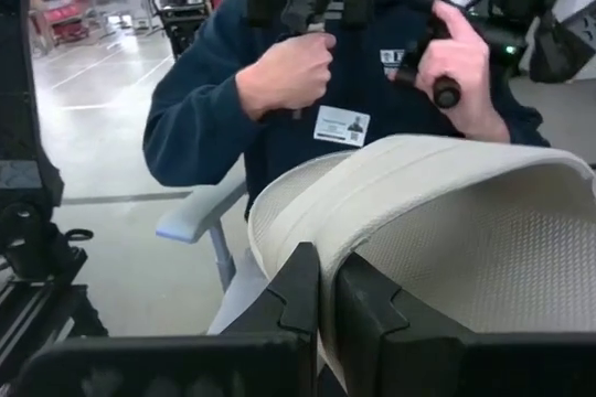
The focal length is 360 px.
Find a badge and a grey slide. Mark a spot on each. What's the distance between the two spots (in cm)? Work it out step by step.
Badge: at (341, 125), depth ~ 64.8 cm
Grey slide: at (463, 231), depth ~ 14.0 cm
Offset across the image ~ 14.4 cm
Depth offset = 64.8 - 14.0 = 50.8 cm
Distance = sqrt(offset across the image**2 + depth offset**2) = sqrt(14.4**2 + 50.8**2) = 52.8 cm
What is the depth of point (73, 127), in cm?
312.8
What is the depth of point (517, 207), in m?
0.133
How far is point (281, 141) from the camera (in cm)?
68.4
